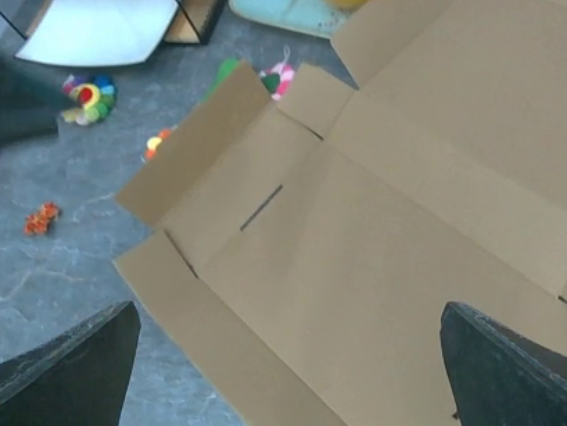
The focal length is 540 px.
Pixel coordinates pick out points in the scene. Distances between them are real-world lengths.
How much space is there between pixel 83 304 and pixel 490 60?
1.542 ft

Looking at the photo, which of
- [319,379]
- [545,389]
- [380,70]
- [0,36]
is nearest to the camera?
[545,389]

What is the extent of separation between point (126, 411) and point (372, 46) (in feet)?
1.388

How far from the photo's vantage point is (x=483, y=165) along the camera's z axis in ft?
1.572

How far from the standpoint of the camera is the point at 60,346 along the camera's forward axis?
0.355ft

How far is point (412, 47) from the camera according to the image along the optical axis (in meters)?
0.561

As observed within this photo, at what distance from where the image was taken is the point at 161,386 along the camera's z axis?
1.585 ft

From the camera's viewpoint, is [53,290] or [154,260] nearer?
[154,260]

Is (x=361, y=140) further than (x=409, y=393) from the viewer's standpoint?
Yes

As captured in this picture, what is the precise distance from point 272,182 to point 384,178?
111mm

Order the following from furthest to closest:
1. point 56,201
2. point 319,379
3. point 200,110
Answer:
point 56,201
point 200,110
point 319,379

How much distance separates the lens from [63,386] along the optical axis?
102mm

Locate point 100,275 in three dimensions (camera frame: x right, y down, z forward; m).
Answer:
(-0.188, 0.065, 0.559)

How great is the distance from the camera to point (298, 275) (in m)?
0.489

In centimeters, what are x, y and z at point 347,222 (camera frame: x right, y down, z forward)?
(5.9, 0.9, 49.7)

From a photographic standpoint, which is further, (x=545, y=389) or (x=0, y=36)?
(x=0, y=36)

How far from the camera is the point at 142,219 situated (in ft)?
1.741

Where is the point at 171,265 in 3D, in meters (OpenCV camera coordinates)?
(-0.109, 0.052, 0.530)

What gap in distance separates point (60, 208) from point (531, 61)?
0.517 meters

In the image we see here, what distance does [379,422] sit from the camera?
41.2 cm

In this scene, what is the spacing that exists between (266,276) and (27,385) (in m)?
0.411

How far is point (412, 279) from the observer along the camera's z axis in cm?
45.4

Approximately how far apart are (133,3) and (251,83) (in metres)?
0.263
